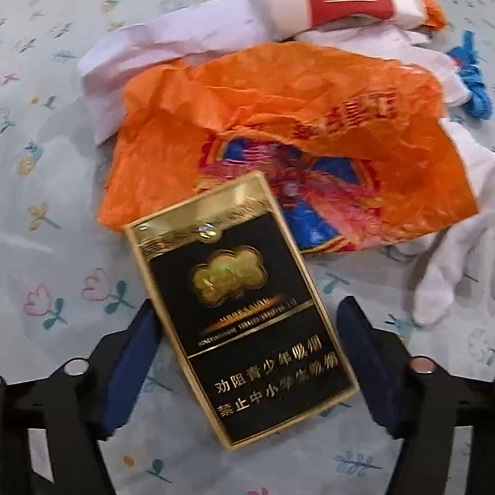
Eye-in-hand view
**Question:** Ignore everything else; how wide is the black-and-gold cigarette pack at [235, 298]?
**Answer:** approx. 5.4 centimetres

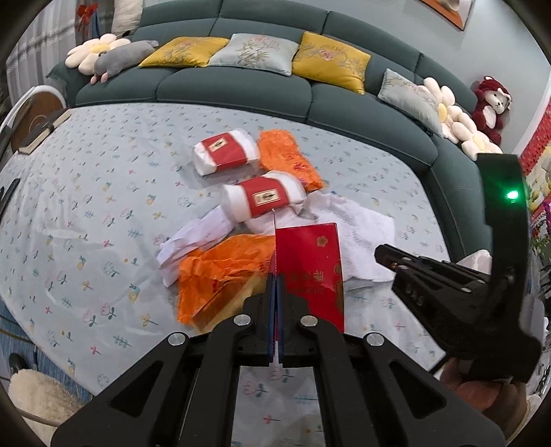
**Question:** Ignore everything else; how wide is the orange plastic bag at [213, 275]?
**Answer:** approx. 5.2 centimetres

